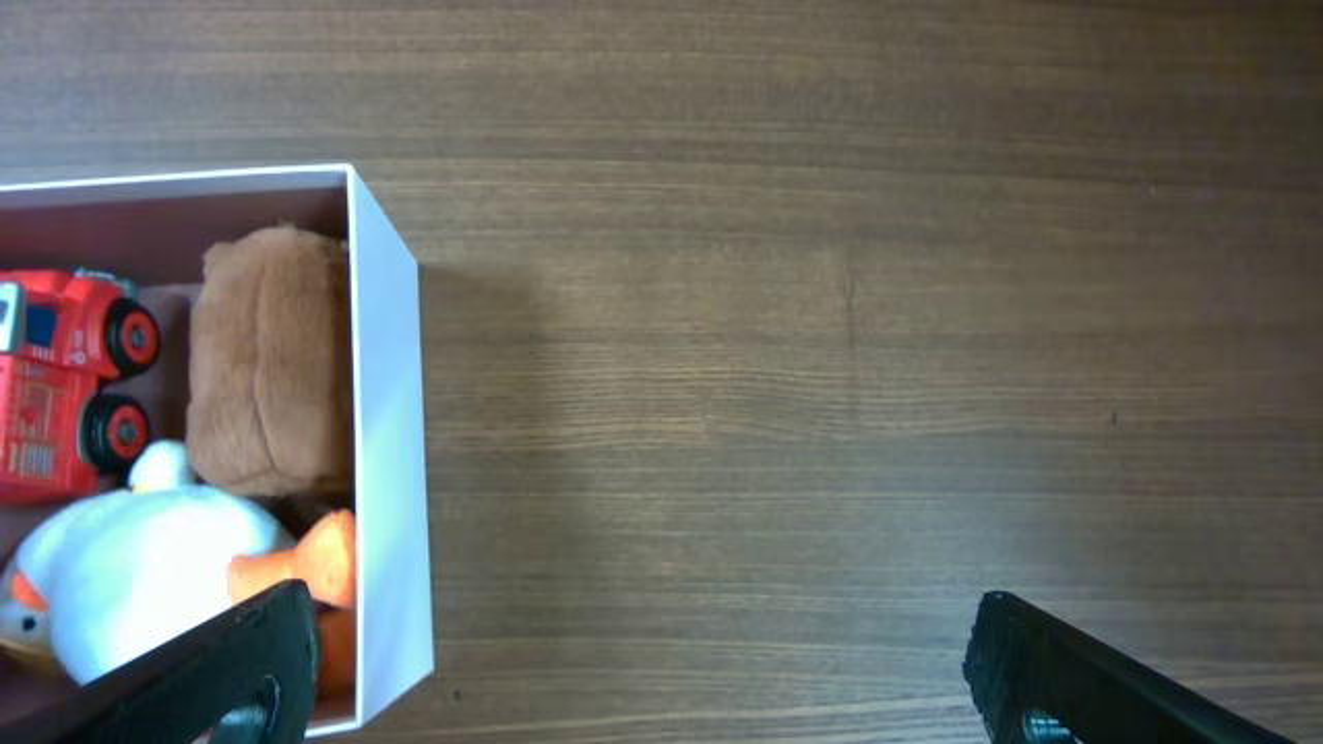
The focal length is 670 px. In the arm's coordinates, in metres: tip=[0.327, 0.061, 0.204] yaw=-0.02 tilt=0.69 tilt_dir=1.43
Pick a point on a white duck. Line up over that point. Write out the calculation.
White duck: at (120, 561)
Spot straight below the gripper: (610, 568)
Error right in the picture: about -0.173 m
Error up in the picture: about 0.003 m
Picture right, in the arm's axes = (cos(yaw), sin(yaw)) = (cos(-0.02), sin(-0.02)) = (1.000, -0.020)
Picture up, in the arm's axes = (-sin(yaw), cos(yaw)) = (0.020, 1.000)
Move = error right * picture right + error up * picture up = -0.173 * (1.000, -0.020) + 0.003 * (0.020, 1.000) = (-0.173, 0.006) m
Goal = tip + move = (0.327, 0.061) + (-0.173, 0.006) = (0.154, 0.067) m
Distance to move = sqrt((-0.173)^2 + 0.006^2) = 0.173 m
Lined up already (within 0.02 m)? 0.173 >= 0.02, so no
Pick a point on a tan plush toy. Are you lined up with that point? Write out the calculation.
Tan plush toy: at (269, 350)
Spot straight below the gripper: (610, 568)
Error right in the picture: about -0.124 m
Error up in the picture: about 0.075 m
Picture right, in the arm's axes = (cos(yaw), sin(yaw)) = (cos(-0.02), sin(-0.02)) = (1.000, -0.020)
Picture up, in the arm's axes = (-sin(yaw), cos(yaw)) = (0.020, 1.000)
Move = error right * picture right + error up * picture up = -0.124 * (1.000, -0.020) + 0.075 * (0.020, 1.000) = (-0.122, 0.077) m
Goal = tip + move = (0.327, 0.061) + (-0.122, 0.077) = (0.205, 0.138) m
Distance to move = sqrt((-0.122)^2 + 0.077^2) = 0.144 m
Lined up (within 0.02 m)? 0.144 >= 0.02, so no
